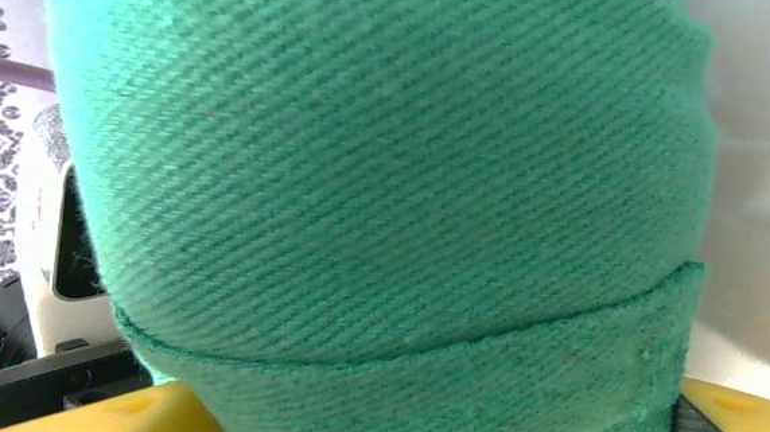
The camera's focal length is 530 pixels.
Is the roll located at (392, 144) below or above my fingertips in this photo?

Above.

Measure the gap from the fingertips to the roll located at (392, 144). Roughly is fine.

5 centimeters.

